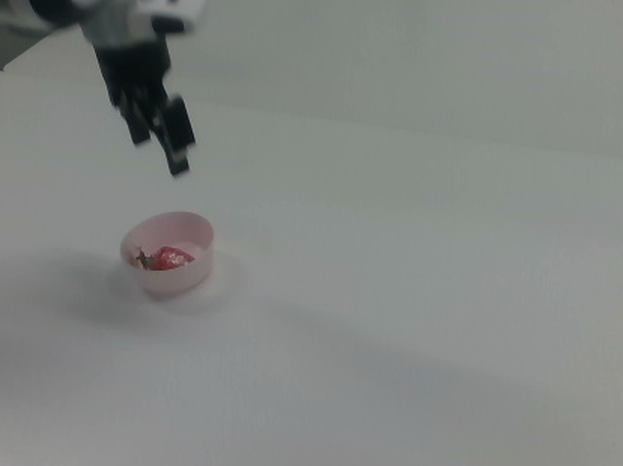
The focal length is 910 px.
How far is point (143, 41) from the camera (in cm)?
94.7
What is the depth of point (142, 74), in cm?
94.9
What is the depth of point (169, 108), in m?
0.95
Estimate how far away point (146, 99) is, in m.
0.97
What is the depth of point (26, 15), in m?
0.81
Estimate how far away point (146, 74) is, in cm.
95.2
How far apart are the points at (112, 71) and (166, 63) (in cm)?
5.8
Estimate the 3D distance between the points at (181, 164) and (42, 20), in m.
0.25
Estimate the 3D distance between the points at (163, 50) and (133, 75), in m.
0.04
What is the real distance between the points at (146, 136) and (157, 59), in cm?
15.4
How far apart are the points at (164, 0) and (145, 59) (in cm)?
6.7
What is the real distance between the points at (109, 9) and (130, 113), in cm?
18.7
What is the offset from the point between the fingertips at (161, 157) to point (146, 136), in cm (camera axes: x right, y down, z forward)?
-2.2, -2.5, 3.0
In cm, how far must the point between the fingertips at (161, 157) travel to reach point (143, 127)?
4.8
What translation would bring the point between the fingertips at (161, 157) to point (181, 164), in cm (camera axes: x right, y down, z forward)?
2.8, 0.8, -5.1
